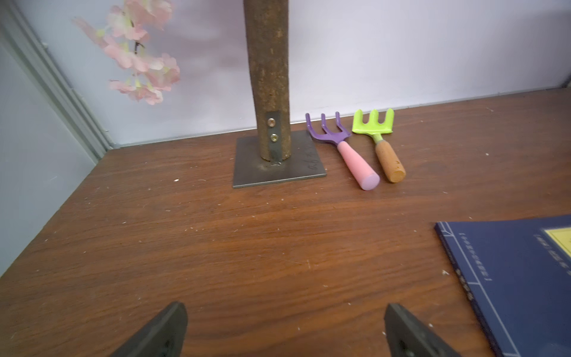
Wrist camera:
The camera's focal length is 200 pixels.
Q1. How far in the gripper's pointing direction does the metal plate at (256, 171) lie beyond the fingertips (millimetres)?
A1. Approx. 234 mm.

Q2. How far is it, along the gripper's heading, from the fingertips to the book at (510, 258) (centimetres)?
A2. Approx. 8.5 cm.

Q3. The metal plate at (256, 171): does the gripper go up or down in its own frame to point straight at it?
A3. Down.

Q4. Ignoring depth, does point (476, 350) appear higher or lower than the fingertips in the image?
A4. Lower.

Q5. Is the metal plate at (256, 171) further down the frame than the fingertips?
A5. No.

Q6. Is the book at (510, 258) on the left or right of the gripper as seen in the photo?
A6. Right.

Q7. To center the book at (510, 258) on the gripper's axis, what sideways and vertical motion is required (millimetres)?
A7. Right by 222 mm; down by 55 mm.

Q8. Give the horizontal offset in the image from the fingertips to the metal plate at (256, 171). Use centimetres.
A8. Left by 4.6 cm.

